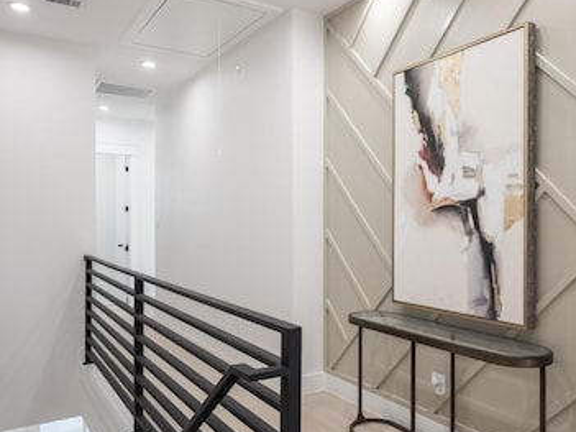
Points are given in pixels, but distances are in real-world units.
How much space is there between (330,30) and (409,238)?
1.70 metres

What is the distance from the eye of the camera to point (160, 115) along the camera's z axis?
20.6ft

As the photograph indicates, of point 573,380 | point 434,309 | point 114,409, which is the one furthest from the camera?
point 114,409

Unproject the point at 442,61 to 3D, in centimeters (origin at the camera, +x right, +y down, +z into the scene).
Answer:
(81, -80, 265)

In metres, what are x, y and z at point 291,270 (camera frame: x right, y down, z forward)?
(0.03, 0.38, 3.57)

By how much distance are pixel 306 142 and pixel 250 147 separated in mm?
658

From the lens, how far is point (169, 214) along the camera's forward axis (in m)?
5.93

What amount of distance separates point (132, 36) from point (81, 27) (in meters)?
0.37

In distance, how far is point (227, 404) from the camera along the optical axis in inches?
70.0

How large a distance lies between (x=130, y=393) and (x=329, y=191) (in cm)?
180

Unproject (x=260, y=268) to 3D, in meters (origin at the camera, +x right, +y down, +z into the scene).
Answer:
(-0.20, 0.40, 3.96)

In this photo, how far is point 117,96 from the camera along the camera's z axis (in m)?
6.32

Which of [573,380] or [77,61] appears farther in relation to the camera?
[77,61]

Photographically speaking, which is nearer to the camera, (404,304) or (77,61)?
(404,304)

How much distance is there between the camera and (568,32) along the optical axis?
209 centimetres

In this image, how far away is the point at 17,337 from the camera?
4.38 m

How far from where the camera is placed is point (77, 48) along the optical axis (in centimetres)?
462

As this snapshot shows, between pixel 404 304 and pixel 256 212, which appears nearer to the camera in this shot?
pixel 404 304

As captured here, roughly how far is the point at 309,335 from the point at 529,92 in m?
2.16

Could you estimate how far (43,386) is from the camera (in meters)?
4.47

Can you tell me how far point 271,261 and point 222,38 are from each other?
6.14ft

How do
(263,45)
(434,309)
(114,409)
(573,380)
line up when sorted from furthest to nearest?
(263,45) > (114,409) > (434,309) > (573,380)

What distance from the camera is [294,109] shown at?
361cm
